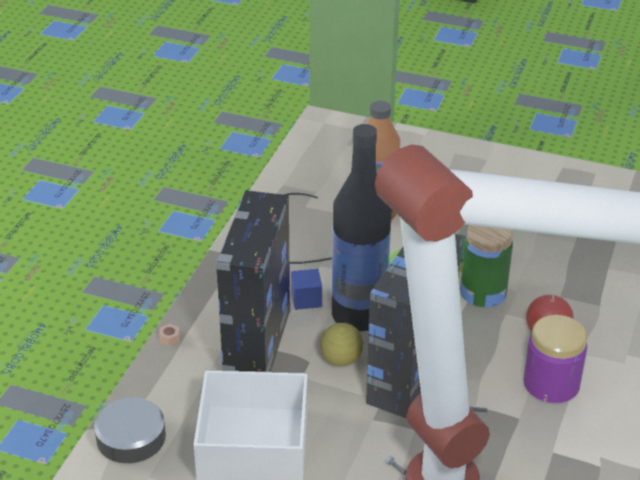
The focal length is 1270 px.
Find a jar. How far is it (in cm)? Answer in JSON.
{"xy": [555, 359], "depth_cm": 157.3}
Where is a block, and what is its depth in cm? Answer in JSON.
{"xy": [306, 289], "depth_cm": 173.9}
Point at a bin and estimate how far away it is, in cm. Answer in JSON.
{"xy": [251, 422], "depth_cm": 159.0}
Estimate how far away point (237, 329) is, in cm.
158.9
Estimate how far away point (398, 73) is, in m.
3.893
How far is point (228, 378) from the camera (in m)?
1.577
